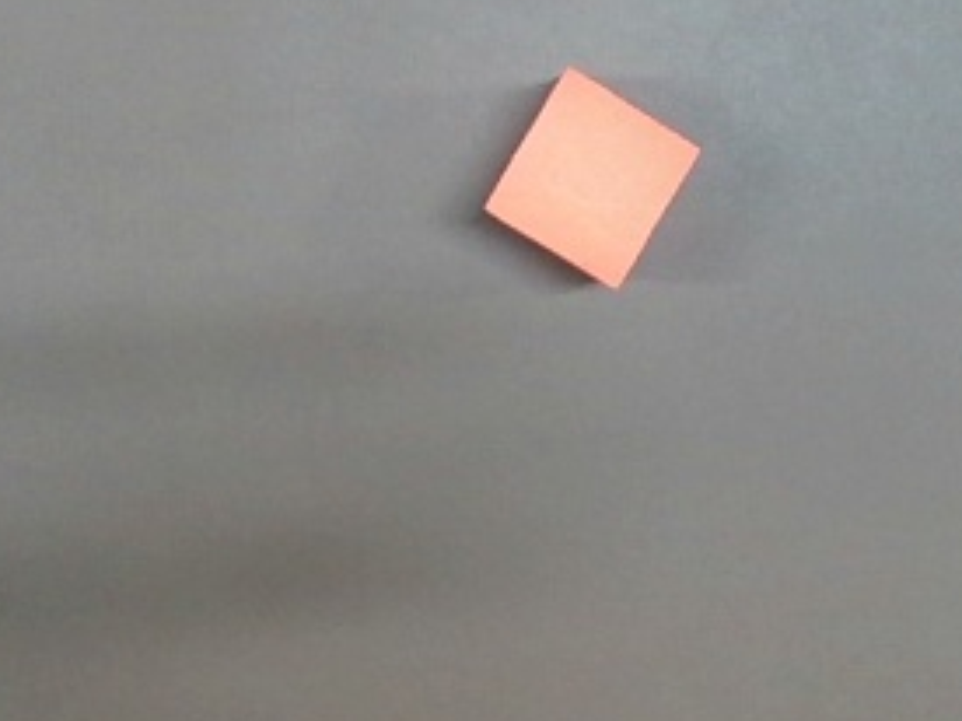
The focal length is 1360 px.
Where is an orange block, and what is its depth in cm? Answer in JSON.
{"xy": [589, 180], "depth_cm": 51.2}
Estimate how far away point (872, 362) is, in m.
0.578
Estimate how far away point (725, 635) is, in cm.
60.6
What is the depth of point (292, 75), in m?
0.564
